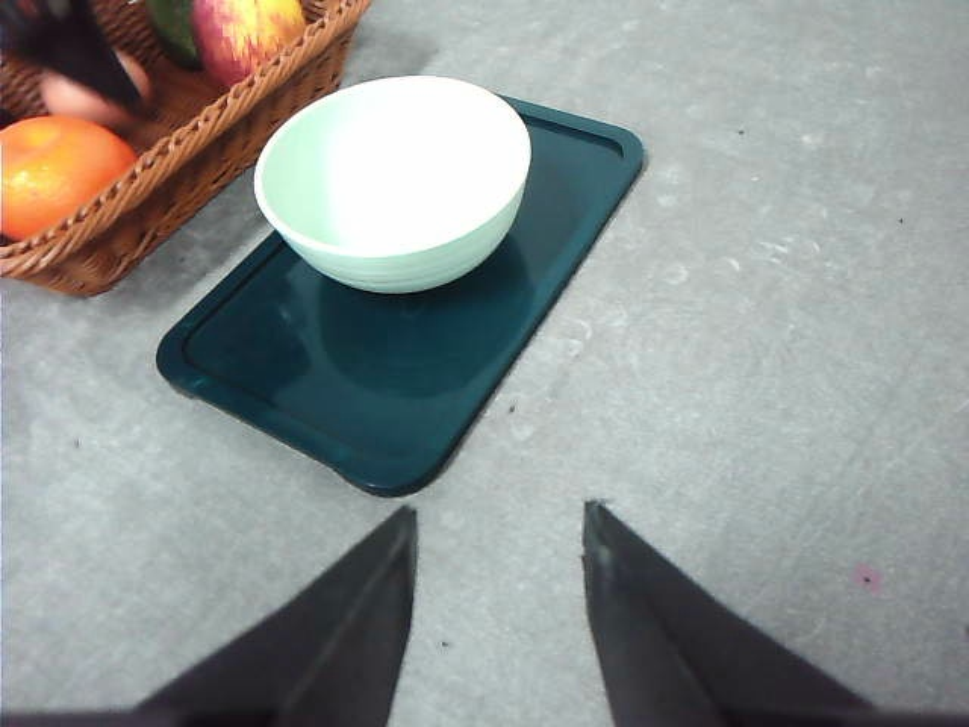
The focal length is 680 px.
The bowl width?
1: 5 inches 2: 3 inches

1

